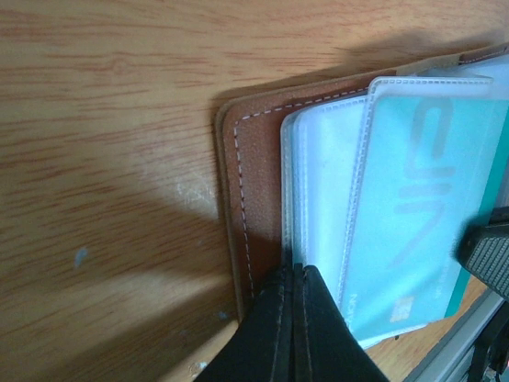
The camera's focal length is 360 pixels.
With depth held fixed, what translation aligns the gripper with the brown cover @ (253, 172)? -> Translate 0.4 inches left and 1.4 inches up.
Determine whether the teal credit card @ (432, 199) is within 0.83 inches of the end-effector fingertips. -> No
